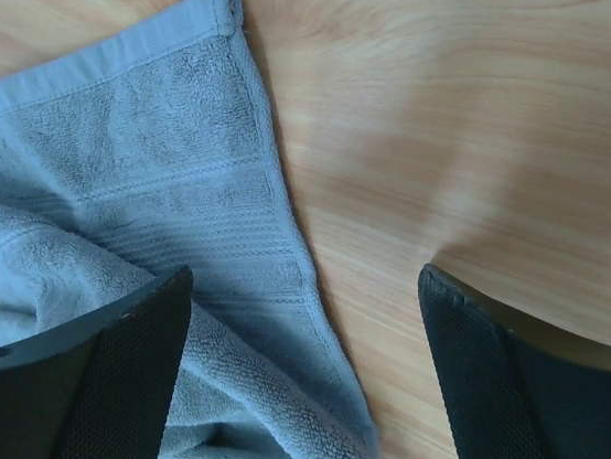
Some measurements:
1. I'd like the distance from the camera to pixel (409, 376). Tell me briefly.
Seen from the camera, pixel (409, 376) lies at a depth of 0.174 meters.
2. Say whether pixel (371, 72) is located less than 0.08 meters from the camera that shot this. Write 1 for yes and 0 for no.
0
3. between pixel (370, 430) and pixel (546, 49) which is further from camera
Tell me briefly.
Comparing how far pixel (370, 430) and pixel (546, 49) are from the camera, the farther is pixel (370, 430).
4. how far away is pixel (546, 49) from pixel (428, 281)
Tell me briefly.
Between pixel (428, 281) and pixel (546, 49), the distance is 0.073 meters.
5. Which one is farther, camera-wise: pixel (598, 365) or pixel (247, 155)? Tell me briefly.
Comparing pixel (247, 155) and pixel (598, 365), the more distant object is pixel (247, 155).
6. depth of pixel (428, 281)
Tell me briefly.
The estimated depth of pixel (428, 281) from the camera is 0.135 meters.
